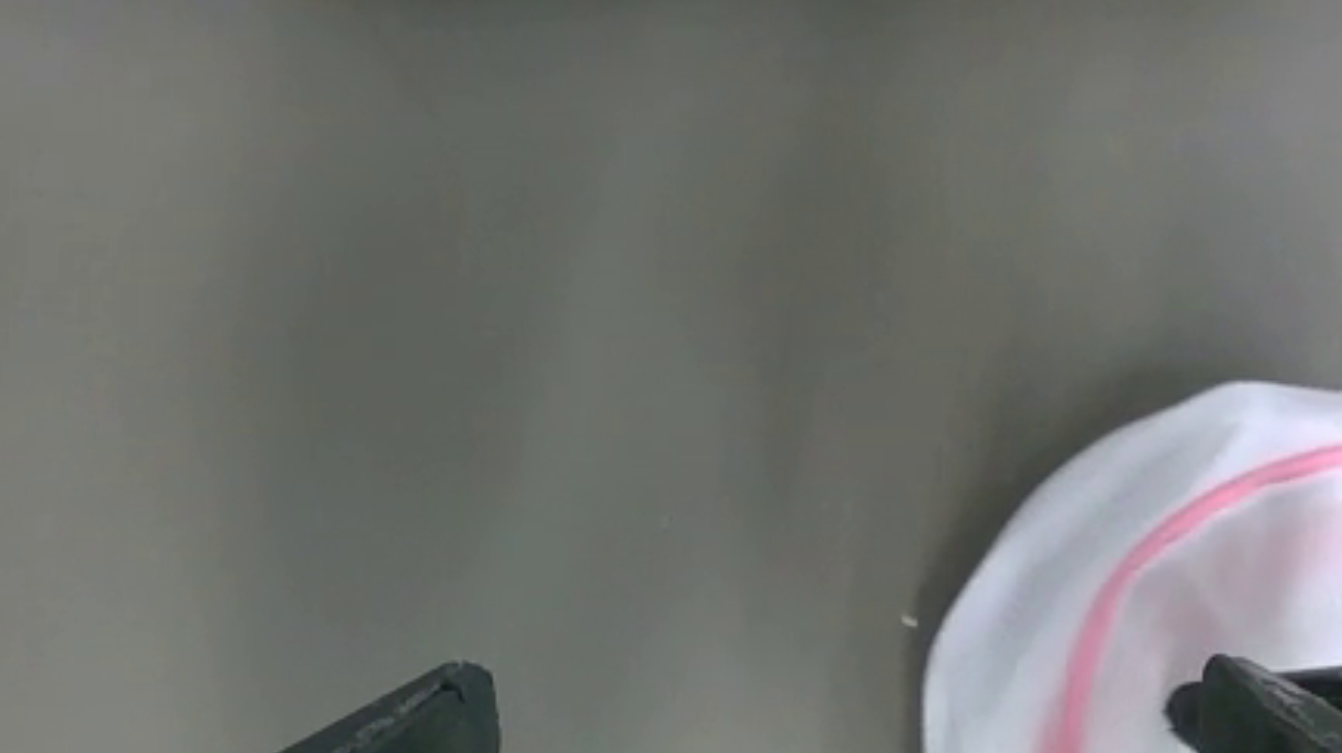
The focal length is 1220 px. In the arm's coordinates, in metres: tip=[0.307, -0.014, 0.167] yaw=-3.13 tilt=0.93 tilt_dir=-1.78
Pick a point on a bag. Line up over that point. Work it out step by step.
Bag: at (1191, 565)
Where the gripper would land: (670, 627)
Gap right in the picture ≈ 0.109 m
Gap up in the picture ≈ 0.015 m
Picture right, in the arm's axes = (cos(yaw), sin(yaw)) = (cos(-3.13), sin(-3.13)) = (-1.000, -0.012)
Picture up, in the arm's axes = (-sin(yaw), cos(yaw)) = (0.012, -1.000)
Move = gap right × picture right + gap up × picture up = 0.109 × (-1.000, -0.012) + 0.015 × (0.012, -1.000) = (-0.109, -0.016) m
Goal = tip + move = (0.307, -0.014) + (-0.109, -0.016) = (0.198, -0.030) m
Distance to move = √((-0.109)² + (-0.016)²) = 0.110 m
Lined up already (within 0.02 m)? 0.110 ≥ 0.02, so no
